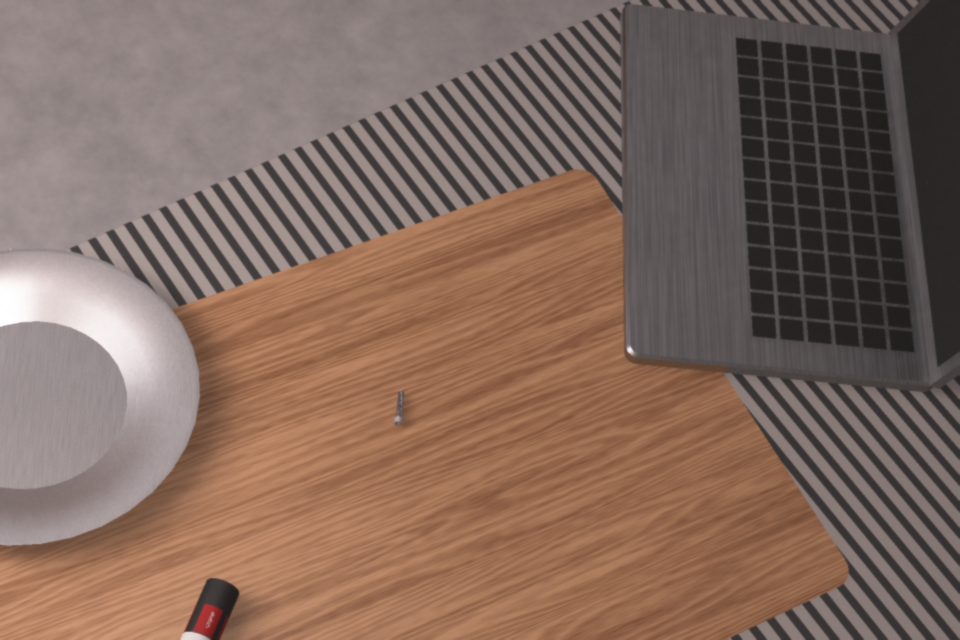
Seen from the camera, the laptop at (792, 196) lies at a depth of 1.27 meters.
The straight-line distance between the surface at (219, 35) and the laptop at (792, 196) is 1.19 meters.
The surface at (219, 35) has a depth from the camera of 2.29 meters.
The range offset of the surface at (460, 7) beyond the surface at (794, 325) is 1.15 meters.
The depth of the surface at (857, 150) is 1.30 meters.
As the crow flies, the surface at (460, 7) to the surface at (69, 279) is 1.29 meters.
